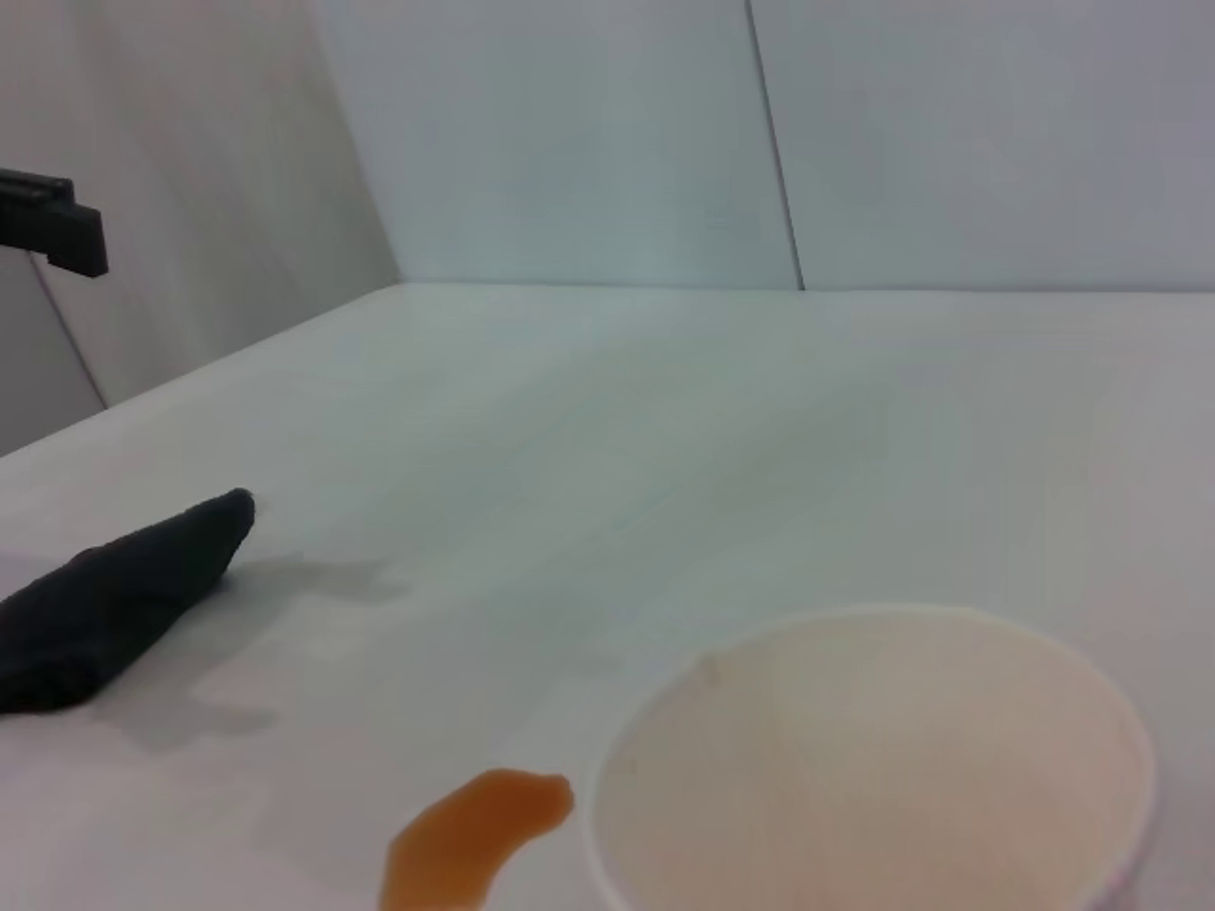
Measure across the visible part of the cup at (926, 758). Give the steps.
Real size ≈ 12.3 cm
Edges: (606, 758), (1155, 758)
Size in pixels = 1155 - 606 = 549 px
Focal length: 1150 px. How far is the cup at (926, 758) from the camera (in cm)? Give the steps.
Distance from the camera = focal length * real size / size in pixels = 1150 * 12.3 / 549 = 25.8 cm
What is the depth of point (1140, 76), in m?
0.439
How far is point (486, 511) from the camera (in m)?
0.449
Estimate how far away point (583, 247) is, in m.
0.707
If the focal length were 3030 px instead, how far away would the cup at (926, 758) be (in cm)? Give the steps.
Distance from the camera = focal length * real size / size in pixels = 3030 * 12.3 / 549 = 67.9 cm
